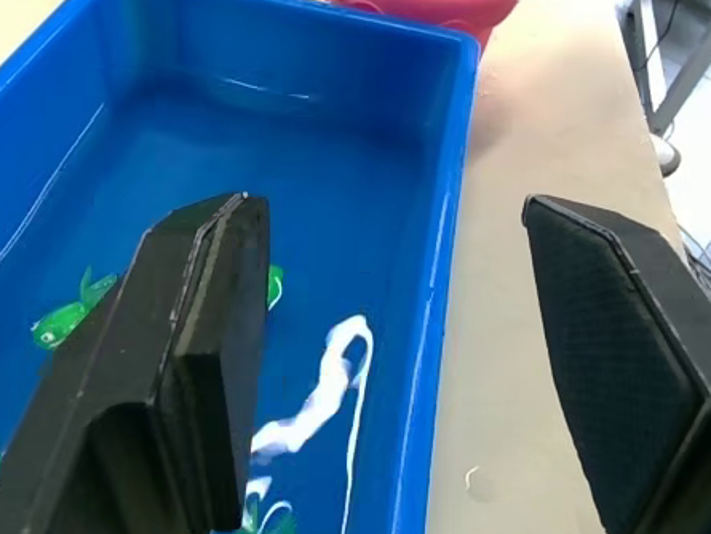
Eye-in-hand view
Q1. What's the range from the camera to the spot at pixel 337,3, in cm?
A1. Looks like 32.5 centimeters.

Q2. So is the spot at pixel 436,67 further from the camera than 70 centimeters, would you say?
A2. No.

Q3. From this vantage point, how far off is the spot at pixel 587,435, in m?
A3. Approximately 0.080 meters.

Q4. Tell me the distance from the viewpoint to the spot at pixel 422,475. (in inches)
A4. About 6.7 inches.

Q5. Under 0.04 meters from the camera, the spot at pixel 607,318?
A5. No.

